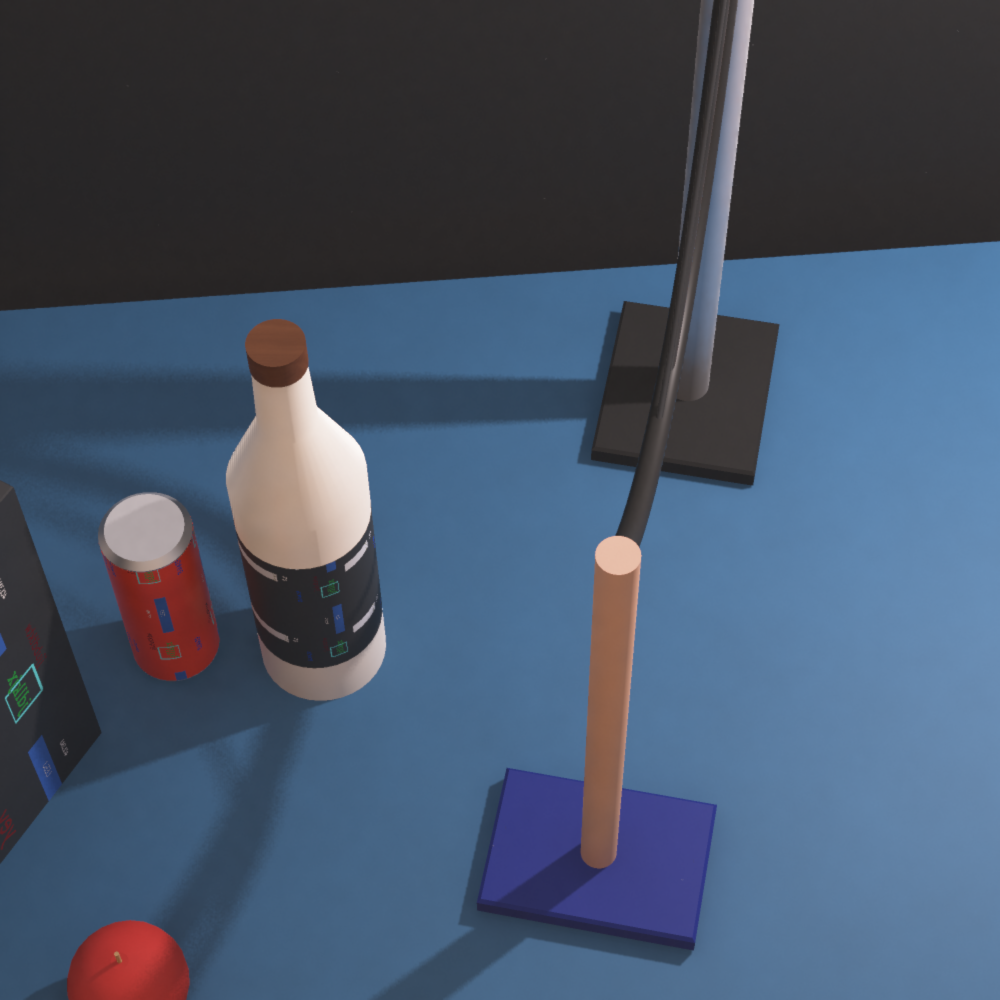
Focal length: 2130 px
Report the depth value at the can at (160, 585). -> roughly 119.7cm
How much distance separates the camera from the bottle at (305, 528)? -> roughly 112.8cm
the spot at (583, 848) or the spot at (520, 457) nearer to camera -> the spot at (583, 848)
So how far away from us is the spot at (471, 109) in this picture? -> roughly 140.4cm
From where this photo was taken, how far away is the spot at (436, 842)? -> roughly 123.1cm
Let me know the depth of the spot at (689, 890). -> roughly 119.7cm
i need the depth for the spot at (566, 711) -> roughly 127.8cm
